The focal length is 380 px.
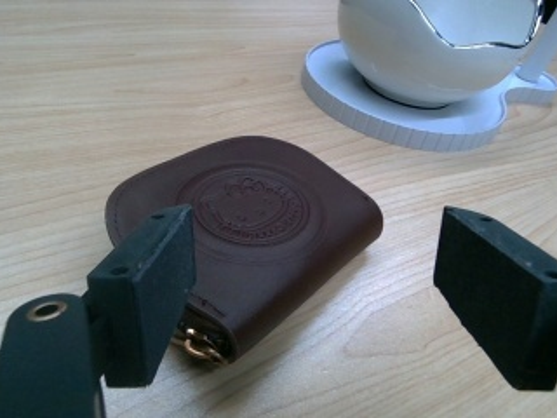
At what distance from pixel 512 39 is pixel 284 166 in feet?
0.649

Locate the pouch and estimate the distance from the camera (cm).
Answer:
(249, 227), 15.0 cm

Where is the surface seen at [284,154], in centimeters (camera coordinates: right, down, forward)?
(0.3, -2.8, 19.1)

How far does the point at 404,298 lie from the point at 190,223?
11.6 cm

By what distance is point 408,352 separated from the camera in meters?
0.153

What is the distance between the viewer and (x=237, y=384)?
0.444 ft

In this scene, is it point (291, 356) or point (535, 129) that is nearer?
point (291, 356)

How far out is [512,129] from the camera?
0.309m

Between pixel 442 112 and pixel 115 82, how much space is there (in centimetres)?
24.2

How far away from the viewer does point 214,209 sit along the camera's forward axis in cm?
15.4

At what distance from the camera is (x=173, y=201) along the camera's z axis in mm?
155

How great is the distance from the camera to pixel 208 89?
284 mm

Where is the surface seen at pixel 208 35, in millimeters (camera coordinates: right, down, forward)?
(-67, -164, 358)

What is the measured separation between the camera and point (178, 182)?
16.3 cm

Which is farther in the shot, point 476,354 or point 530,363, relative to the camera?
point 476,354

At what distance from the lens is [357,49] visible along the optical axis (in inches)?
10.24

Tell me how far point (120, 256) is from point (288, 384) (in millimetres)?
91

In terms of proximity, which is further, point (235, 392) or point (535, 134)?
point (535, 134)
